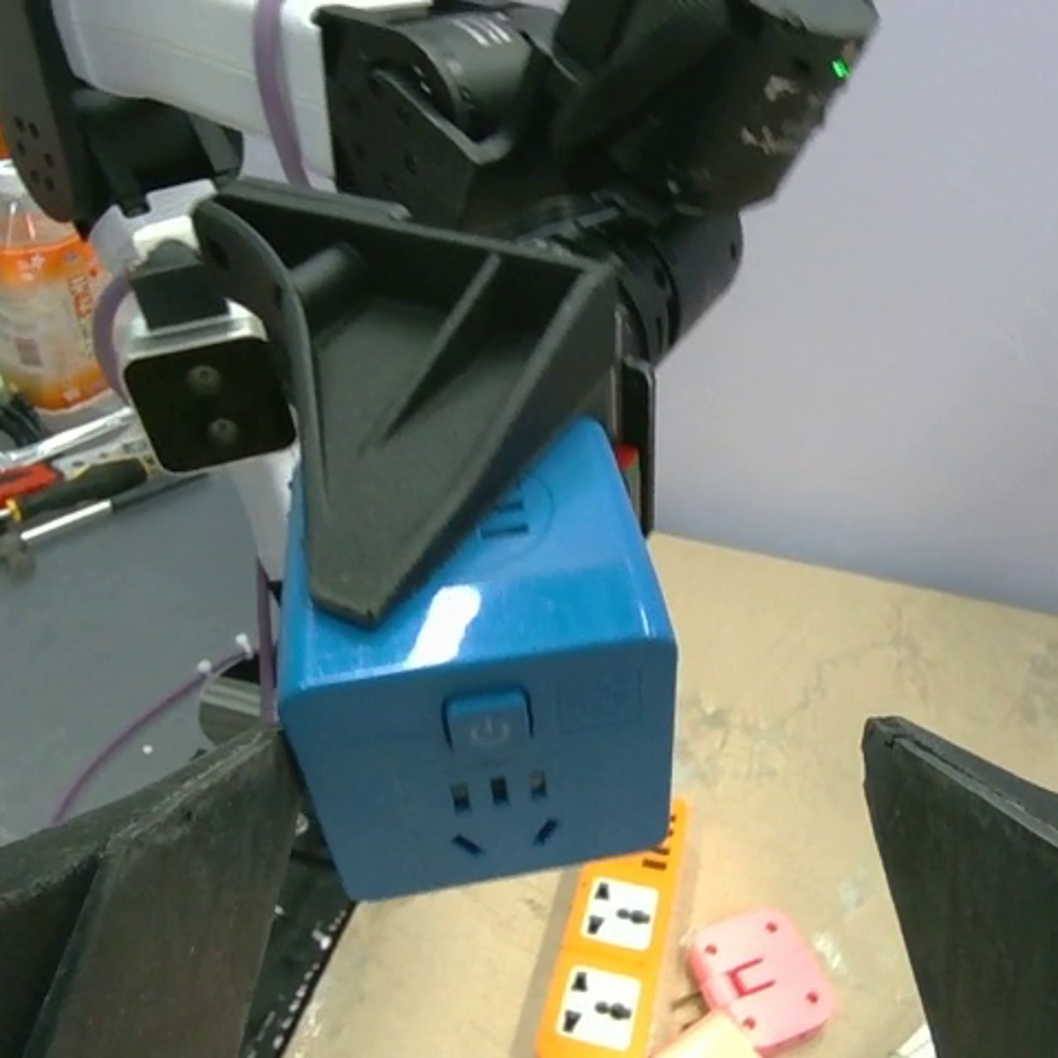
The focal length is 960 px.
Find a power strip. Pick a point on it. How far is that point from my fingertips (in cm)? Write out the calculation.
Where the fingertips would meet: at (585, 712), depth ~ 14.8 cm
Power strip: at (616, 942), depth ~ 47.3 cm
Forward = object depth - fingertip depth = 47.3 - 14.8 = 32.5 cm
Right of the fingertips ~ 1.1 cm
Down from the fingertips ~ 17.2 cm
Total distance = sqrt(forward**2 + right**2 + down**2) = sqrt(32.5**2 + 1.1**2 + 17.2**2) = 36.8 cm
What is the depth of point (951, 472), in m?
0.713
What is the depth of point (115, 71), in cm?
37.4
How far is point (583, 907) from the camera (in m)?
0.486
